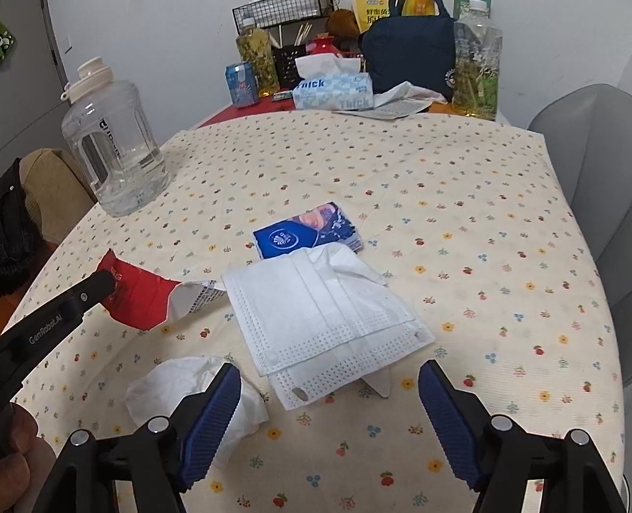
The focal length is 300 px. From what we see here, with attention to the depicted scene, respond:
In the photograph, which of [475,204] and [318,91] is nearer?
[475,204]

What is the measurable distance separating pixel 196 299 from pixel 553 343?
24.7 cm

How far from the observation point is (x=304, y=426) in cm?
14.4

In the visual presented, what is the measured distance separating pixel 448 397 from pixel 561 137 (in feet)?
1.93

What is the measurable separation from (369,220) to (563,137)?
47.8 centimetres

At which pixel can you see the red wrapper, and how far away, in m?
(142, 300), 0.195 m

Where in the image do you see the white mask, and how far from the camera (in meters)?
(324, 312), 0.162 meters

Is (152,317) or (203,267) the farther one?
(203,267)

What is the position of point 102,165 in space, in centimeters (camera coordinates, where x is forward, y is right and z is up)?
(31.1, -28.4, 12.9)

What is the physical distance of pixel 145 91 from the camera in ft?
3.30

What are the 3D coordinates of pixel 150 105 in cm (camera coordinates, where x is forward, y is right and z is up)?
(105.4, -73.3, 68.7)

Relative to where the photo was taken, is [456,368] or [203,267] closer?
[456,368]

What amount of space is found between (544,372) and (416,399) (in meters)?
0.09

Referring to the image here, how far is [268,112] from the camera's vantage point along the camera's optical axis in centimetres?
57.6

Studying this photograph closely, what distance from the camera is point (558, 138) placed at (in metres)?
0.39

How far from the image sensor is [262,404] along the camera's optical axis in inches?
6.08

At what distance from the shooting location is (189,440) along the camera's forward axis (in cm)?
6.5

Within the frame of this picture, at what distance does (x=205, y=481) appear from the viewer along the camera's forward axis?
0.12 meters

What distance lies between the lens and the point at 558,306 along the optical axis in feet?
0.54
